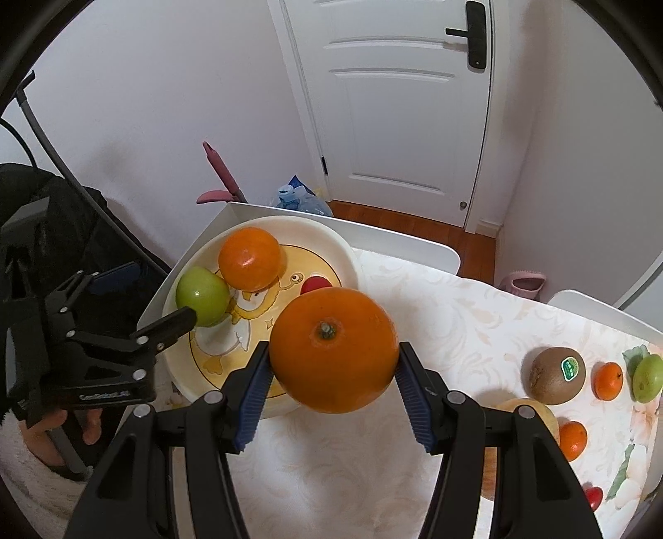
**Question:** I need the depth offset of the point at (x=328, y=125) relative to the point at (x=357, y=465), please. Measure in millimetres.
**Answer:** 855mm

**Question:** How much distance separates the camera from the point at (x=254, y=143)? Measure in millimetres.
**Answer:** 828mm

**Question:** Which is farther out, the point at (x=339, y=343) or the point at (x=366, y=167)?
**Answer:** the point at (x=366, y=167)

